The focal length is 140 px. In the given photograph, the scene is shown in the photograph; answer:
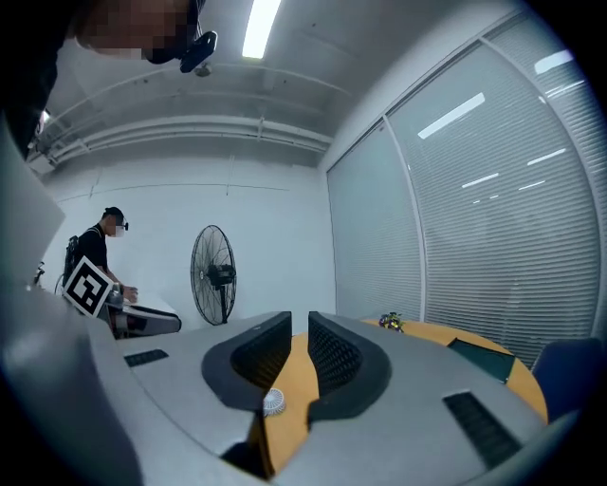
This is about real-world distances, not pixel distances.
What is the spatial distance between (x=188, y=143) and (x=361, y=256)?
3133mm

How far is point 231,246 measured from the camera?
177.1 centimetres

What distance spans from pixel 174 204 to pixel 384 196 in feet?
8.45

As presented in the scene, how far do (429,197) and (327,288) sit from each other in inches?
61.76

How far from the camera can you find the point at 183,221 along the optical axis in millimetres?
1619

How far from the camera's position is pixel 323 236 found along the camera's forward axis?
213.3cm

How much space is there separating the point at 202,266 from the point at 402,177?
181.7 cm

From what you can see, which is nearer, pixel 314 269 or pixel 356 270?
pixel 356 270

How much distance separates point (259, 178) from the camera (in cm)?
204.2

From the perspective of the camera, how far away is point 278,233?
6.478ft

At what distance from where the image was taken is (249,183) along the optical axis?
6.517 ft

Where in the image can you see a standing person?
(102, 258)

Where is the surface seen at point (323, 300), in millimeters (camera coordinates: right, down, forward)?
(346, 835, 1966)

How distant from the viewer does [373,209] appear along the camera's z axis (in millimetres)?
1285

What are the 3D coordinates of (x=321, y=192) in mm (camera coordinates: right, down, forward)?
(345, -821, 2249)

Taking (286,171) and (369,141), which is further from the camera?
(286,171)

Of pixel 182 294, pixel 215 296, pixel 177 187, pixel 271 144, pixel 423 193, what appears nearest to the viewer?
pixel 423 193

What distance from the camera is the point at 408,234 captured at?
0.95 m
